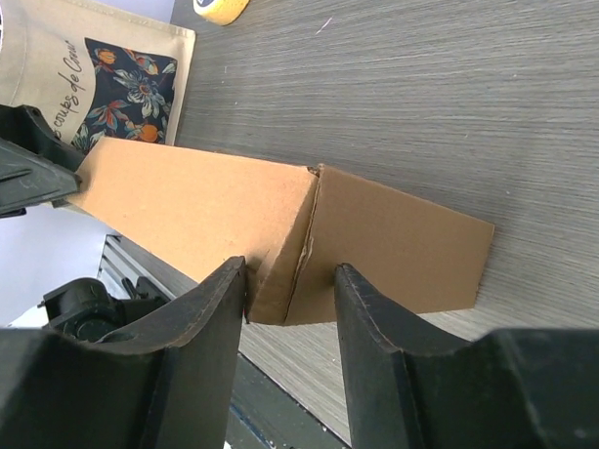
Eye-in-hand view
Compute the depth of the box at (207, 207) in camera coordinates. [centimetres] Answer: 17.4 centimetres from the camera.
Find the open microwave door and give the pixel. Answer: This photo doesn't show any open microwave door.
